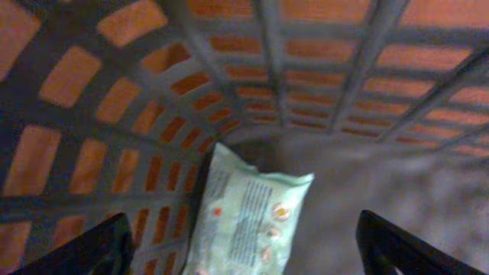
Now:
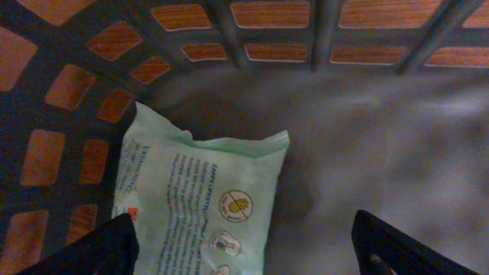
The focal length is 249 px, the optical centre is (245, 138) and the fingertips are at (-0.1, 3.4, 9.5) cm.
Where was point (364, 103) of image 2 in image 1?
[358, 157]
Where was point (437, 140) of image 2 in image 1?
[399, 184]
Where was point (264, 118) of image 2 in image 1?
[295, 161]
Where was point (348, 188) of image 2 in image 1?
[344, 207]
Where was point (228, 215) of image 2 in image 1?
[275, 216]
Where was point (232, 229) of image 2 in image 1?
[277, 225]
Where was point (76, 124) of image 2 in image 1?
[188, 157]
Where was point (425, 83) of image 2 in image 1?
[395, 149]
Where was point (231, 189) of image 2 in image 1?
[278, 202]
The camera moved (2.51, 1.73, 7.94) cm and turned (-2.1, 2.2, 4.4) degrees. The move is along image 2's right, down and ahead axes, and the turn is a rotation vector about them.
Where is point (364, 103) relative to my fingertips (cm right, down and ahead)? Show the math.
Match in image 1: (358, 157)
Lens distortion: small
With the camera's turn undone = (358, 157) rotated by (2.1, -2.2, -4.4) degrees = (347, 139)
Shift in y = 139 − 103 = 36 px
Pixels from centre = 139 − 138 = 1 px
Depth = (focal length × move down − pixels from centre × move ahead) / shift = (249 × 1.73 − 1 × 7.94) / 36 = (430.77 − 7.94) / 36 = 422.83 / 36 = 11.7 cm
Right of the camera = (x − centre x) × depth / focal length = (364 − 245) × 11.7 / 249 = 5.6 cm
Down from the camera = (y − centre y) × depth / focal length = (103 − 138) × 11.7 / 249 = -1.6 cm
From the fingertips = (right, down, depth) − fingertips = (5.6, -1.6, 11.7) − (-0.1, 3.4, 9.5) = (5.7, -5.0, 2.2) cm
Between the fingers? no
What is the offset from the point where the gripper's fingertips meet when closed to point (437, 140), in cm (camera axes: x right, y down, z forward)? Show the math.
Match in image 1: (399, 184)
Lens distortion: small
With the camera's turn undone = (399, 184) rotated by (2.1, -2.2, -4.4) degrees = (388, 162)
Shift in x = 388 − 437 = -49 px
Pixels from centre = 388 − 245 = 143 px
Depth = (focal length × move right − pixels from centre × move ahead) / shift = (249 × 2.51 − 143 × 7.94) / (-49) = (624.99 − 1135.42) / (-49) = -510.43 / (-49) = 10.4 cm
Right of the camera = (x − centre x) × depth / focal length = (437 − 245) × 10.4 / 249 = 8.0 cm
Down from the camera = (y − centre y) × depth / focal length = (140 − 138) × 10.4 / 249 = 0.1 cm
From the fingertips = (right, down, depth) − fingertips = (8.0, 0.1, 10.4) − (-0.1, 3.4, 9.5) = (8.1, -3.3, 0.9) cm
Between the fingers? no
